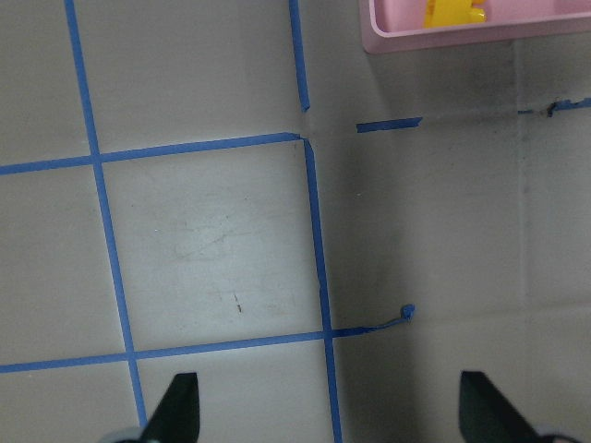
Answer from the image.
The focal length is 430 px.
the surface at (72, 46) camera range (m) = 0.46
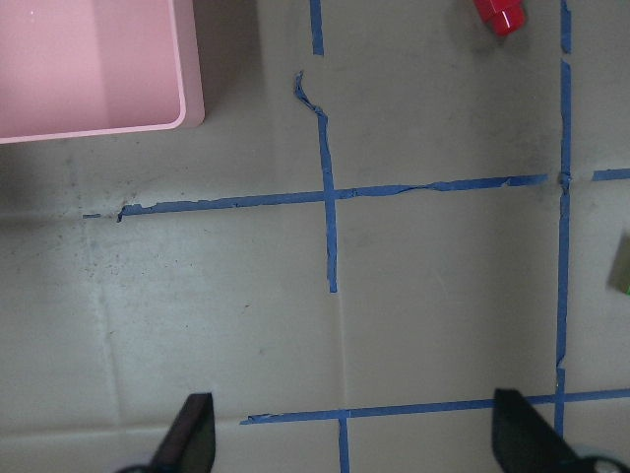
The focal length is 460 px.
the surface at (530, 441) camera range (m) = 0.12
